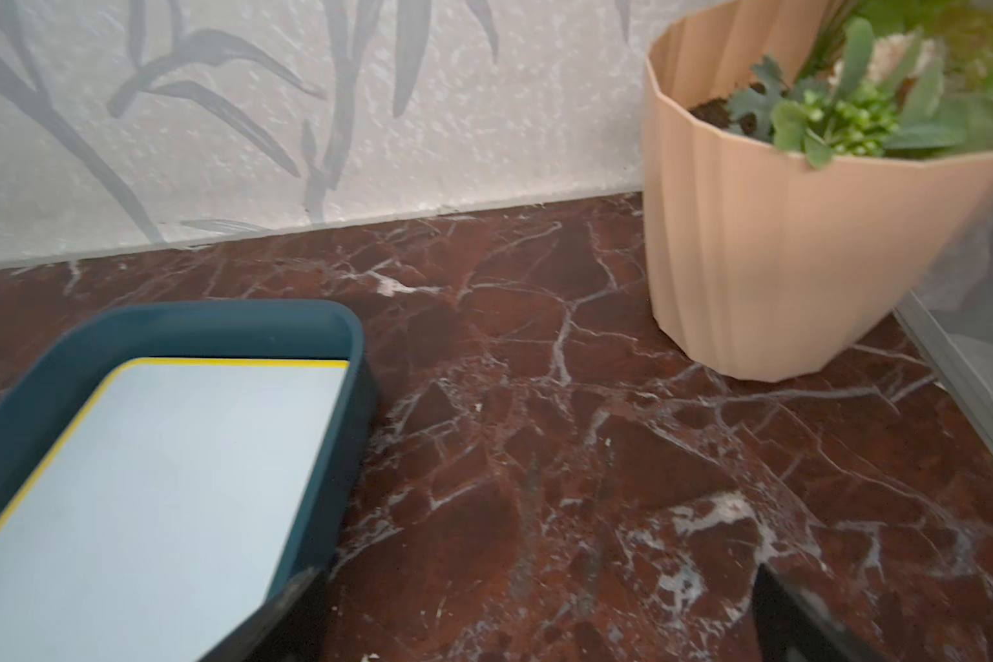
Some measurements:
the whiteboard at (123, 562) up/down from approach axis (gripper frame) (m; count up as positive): -0.145
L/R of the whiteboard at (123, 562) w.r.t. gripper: left
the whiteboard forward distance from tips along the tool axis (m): 0.119
